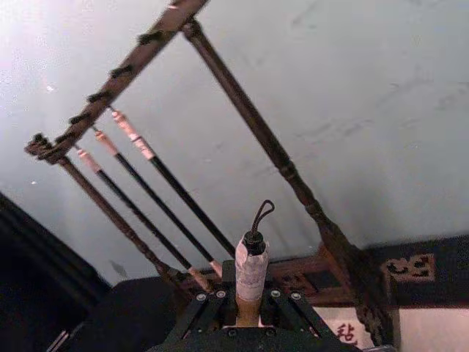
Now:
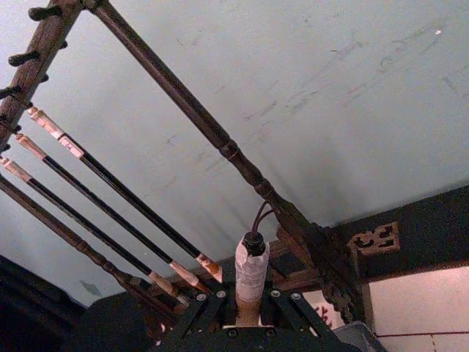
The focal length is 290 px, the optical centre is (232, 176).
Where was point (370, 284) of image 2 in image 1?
[400, 310]
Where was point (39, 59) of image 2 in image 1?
[131, 72]
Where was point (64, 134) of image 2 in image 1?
[139, 137]
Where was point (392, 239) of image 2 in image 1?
[427, 270]
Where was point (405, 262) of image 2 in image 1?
[440, 295]
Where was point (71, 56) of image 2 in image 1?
hidden
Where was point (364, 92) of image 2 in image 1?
[419, 126]
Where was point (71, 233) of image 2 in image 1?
[123, 221]
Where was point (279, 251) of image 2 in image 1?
[317, 266]
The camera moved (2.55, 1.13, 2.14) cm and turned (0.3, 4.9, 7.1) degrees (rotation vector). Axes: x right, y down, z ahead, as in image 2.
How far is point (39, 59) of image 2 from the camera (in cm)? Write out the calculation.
Same point in image 1: (131, 72)
Lens distortion: small
Corrected for the turn = (131, 72) rotated by (-0.3, -4.9, -7.1) degrees = (90, 85)
Shift in x = 90 - 39 = 51 px
Pixels from centre = 90 - 232 = -142 px
Depth = (focal length · move right - pixels from centre · move ahead) / shift = (290 · 2.55 - (-142) · 2.14) / 51 = (739.5 - (-303.88)) / 51 = 1043.38 / 51 = 20.5 cm
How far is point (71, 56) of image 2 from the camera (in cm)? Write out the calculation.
Same point in image 1: hidden, so can't triangulate
Depth by eye ≈ 32.9 cm
